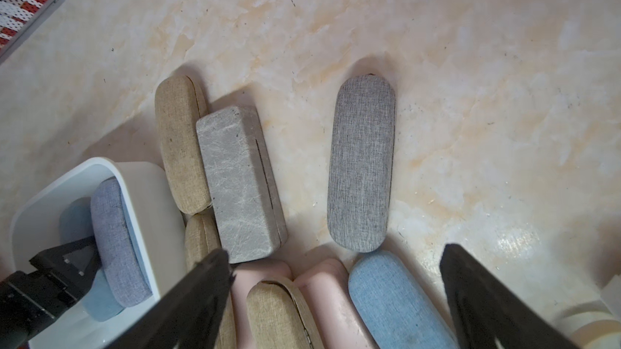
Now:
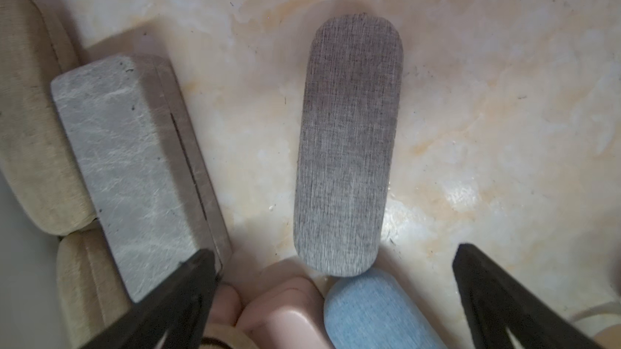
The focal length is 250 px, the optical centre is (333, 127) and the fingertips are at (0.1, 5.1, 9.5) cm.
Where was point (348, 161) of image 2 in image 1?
[359, 165]
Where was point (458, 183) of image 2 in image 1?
[448, 188]
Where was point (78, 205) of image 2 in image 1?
[202, 194]
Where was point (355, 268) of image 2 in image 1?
[368, 244]
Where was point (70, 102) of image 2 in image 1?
[205, 133]
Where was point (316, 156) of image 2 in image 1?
[340, 163]
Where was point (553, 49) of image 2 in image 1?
[510, 88]
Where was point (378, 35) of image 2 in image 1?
[376, 87]
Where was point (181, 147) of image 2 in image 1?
[260, 160]
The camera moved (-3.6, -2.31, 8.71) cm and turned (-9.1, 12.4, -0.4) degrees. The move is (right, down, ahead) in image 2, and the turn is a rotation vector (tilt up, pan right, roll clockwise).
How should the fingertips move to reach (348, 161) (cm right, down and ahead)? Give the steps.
Match in image 1: (359, 165)
Lens distortion: small
Corrected for the turn = (359, 165) rotated by (9.1, -12.4, 0.4) degrees = (304, 125)
Disparity in x = 304 - 348 = -44 px
Pixels from centre = 304 - 333 = -29 px
Depth = (focal length * move right - pixels from centre * move ahead) / disparity = (250 * (-3.6) - (-29) * 8.71) / (-44) = (-900 - (-252.59)) / (-44) = -647.41 / (-44) = 14.7 cm
Right of the camera = (x - centre x) * depth / focal length = (348 - 333) * 14.7 / 250 = 0.9 cm
Down from the camera = (y - centre y) * depth / focal length = (161 - 127) * 14.7 / 250 = 2.0 cm
Offset = (right, down, depth) - fingertips = (0.9, 2.0, 14.7) - (0.1, 5.1, 9.5) = (0.8, -3.1, 5.2) cm
Would the fingertips close on that exact spot? no
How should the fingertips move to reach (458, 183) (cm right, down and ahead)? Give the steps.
Match in image 1: (448, 188)
Lens distortion: small
Corrected for the turn = (448, 188) rotated by (9.1, -12.4, 0.4) degrees = (385, 145)
Disparity in x = 385 - 458 = -73 px
Pixels from centre = 385 - 333 = 52 px
Depth = (focal length * move right - pixels from centre * move ahead) / disparity = (250 * (-3.6) - 52 * 8.71) / (-73) = (-900 - 452.92) / (-73) = -1352.92 / (-73) = 18.5 cm
Right of the camera: about 9.3 cm
Down from the camera: about 3.9 cm
Offset = (right, down, depth) - fingertips = (9.3, 3.9, 18.5) - (0.1, 5.1, 9.5) = (9.2, -1.2, 9.0) cm
Would the fingertips close on that exact spot? no
